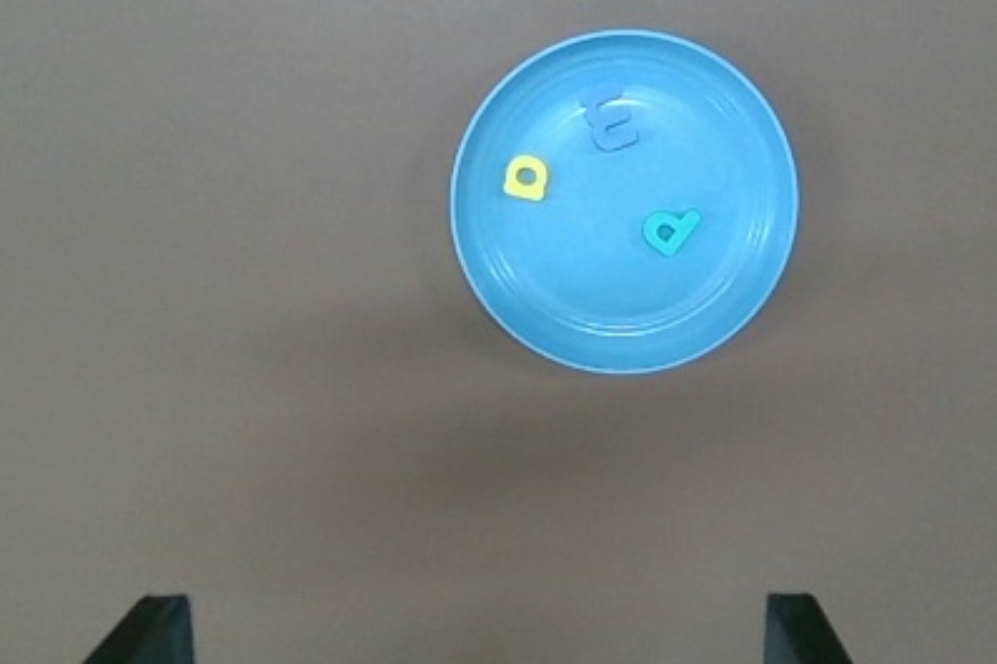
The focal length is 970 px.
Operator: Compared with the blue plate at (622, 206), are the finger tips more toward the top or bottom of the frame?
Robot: bottom
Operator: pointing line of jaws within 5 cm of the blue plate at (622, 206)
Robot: nope
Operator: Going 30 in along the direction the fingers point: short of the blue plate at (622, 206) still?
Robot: nope
